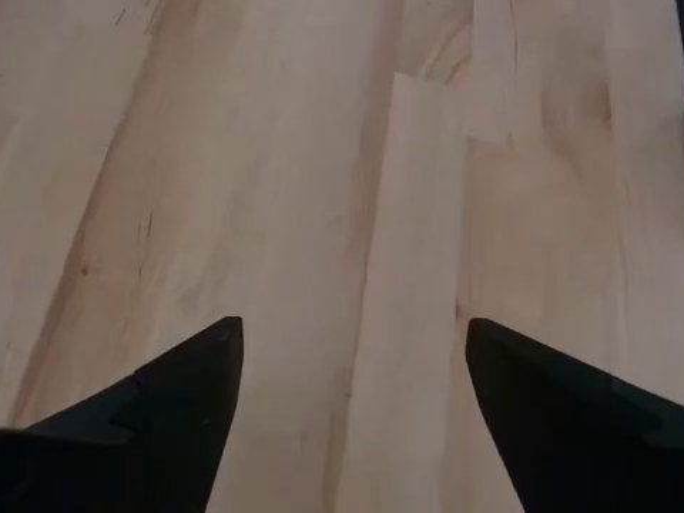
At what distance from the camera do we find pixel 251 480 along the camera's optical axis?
0.187 m

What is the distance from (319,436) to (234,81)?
188 millimetres

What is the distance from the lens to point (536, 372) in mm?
80

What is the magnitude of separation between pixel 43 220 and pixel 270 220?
0.345 ft

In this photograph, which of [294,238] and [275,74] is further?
[275,74]

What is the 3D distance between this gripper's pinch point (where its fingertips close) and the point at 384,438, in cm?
11.2

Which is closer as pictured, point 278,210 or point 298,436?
point 298,436

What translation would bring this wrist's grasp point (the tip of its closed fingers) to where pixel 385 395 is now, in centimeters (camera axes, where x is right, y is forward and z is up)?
(1.5, 9.9, -4.3)

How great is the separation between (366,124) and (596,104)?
0.491 ft

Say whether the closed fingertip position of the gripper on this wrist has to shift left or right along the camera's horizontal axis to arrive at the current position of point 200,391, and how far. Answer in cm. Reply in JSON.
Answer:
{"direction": "left", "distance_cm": 2.8}

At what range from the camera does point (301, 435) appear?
0.645 ft

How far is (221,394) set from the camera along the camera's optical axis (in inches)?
3.44

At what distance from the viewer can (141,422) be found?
59 millimetres

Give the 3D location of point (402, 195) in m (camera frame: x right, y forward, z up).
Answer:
(0.031, 0.246, 0.032)

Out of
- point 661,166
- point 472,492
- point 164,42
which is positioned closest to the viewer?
point 472,492

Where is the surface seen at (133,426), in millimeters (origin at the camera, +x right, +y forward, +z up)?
(-27, 58, -22)

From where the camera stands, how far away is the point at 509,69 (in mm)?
290

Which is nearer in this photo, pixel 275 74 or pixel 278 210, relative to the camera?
pixel 278 210

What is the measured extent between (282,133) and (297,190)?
0.112 ft

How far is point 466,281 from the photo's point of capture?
236 mm

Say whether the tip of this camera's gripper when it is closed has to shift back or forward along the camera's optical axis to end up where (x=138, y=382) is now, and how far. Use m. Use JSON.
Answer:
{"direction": "back", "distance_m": 0.040}

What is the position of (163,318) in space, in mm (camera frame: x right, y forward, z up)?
(-80, 202, -28)

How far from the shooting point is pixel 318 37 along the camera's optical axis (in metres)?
0.271

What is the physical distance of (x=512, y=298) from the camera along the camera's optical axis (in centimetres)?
23.8

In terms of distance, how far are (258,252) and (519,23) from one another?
0.232 meters

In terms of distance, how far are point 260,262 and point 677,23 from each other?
33.8cm

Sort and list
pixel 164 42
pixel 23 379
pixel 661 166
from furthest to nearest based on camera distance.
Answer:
pixel 661 166, pixel 164 42, pixel 23 379
